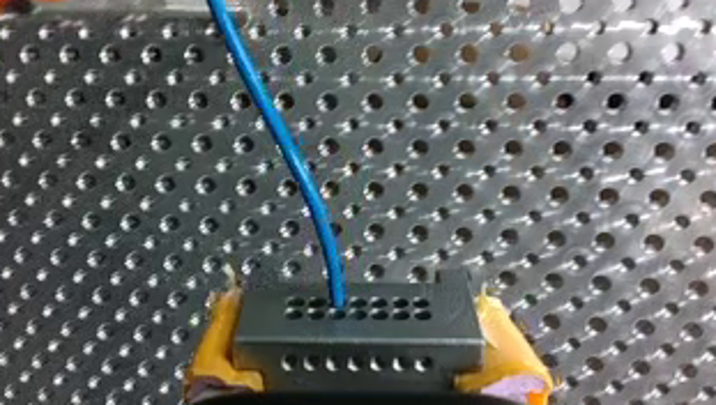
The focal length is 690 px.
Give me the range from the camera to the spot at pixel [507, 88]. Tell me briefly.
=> I'd say 293 millimeters.
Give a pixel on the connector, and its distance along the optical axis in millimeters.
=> [358, 323], 116 millimeters
